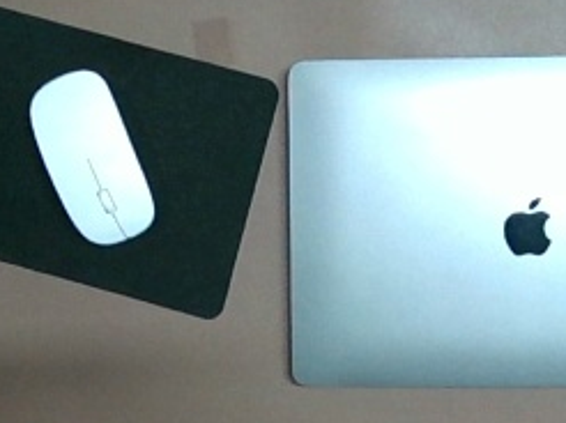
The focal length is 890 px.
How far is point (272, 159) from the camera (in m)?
0.584
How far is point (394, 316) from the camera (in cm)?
59.0
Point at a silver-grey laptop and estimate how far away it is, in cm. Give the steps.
Position in the image: (511, 221)
Opposite edges: (532, 58), (536, 385)
Size in pixels = sqrt((536 - 532)^2 + (385 - 58)^2) = 327 px
Actual size ≈ 20.9 cm
Depth = focal length * actual size / size in pixels = 890 * 20.9 / 327 = 56.9 cm
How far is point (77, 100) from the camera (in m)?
0.572
